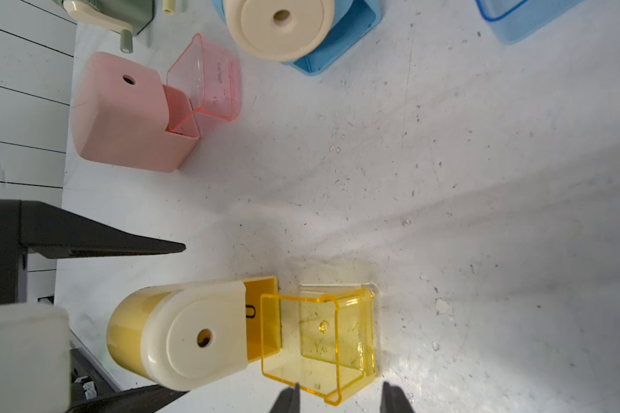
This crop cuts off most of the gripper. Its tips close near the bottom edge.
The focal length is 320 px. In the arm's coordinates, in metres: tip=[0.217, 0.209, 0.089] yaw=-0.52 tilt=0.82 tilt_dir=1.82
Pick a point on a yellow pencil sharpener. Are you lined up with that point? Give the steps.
Yellow pencil sharpener: at (184, 332)
Spot straight below the gripper: (436, 346)
Gap right in the picture ≈ -0.096 m
Gap up in the picture ≈ 0.006 m
Picture right, in the arm's axes = (cos(yaw), sin(yaw)) = (cos(-0.52), sin(-0.52)) = (0.868, -0.497)
Picture up, in the arm's axes = (-sin(yaw), cos(yaw)) = (0.497, 0.868)
Move = gap right * picture right + gap up * picture up = -0.096 * (0.868, -0.497) + 0.006 * (0.497, 0.868) = (-0.080, 0.053) m
Target = tip + move = (0.217, 0.209) + (-0.080, 0.053) = (0.137, 0.262) m
Length of the move = sqrt((-0.080)^2 + 0.053^2) = 0.096 m
Lined up (within 0.02 m)? 0.096 >= 0.02, so no
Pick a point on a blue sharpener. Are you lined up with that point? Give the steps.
Blue sharpener: at (288, 3)
Spot straight below the gripper: (436, 346)
Gap right in the picture ≈ -0.036 m
Gap up in the picture ≈ 0.141 m
Picture right, in the arm's axes = (cos(yaw), sin(yaw)) = (cos(-0.52), sin(-0.52)) = (0.868, -0.497)
Picture up, in the arm's axes = (-sin(yaw), cos(yaw)) = (0.497, 0.868)
Move = gap right * picture right + gap up * picture up = -0.036 * (0.868, -0.497) + 0.141 * (0.497, 0.868) = (0.039, 0.140) m
Target = tip + move = (0.217, 0.209) + (0.039, 0.140) = (0.256, 0.349) m
Length of the move = sqrt(0.039^2 + 0.140^2) = 0.145 m
Lined up (within 0.02 m)? 0.145 >= 0.02, so no
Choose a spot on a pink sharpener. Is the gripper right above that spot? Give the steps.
Pink sharpener: at (120, 114)
Spot straight below the gripper: (436, 346)
Gap right in the picture ≈ -0.201 m
Gap up in the picture ≈ 0.134 m
Picture right, in the arm's axes = (cos(yaw), sin(yaw)) = (cos(-0.52), sin(-0.52)) = (0.868, -0.497)
Picture up, in the arm's axes = (-sin(yaw), cos(yaw)) = (0.497, 0.868)
Move = gap right * picture right + gap up * picture up = -0.201 * (0.868, -0.497) + 0.134 * (0.497, 0.868) = (-0.108, 0.216) m
Target = tip + move = (0.217, 0.209) + (-0.108, 0.216) = (0.109, 0.425) m
Length of the move = sqrt((-0.108)^2 + 0.216^2) = 0.241 m
Lined up (within 0.02 m)? 0.241 >= 0.02, so no
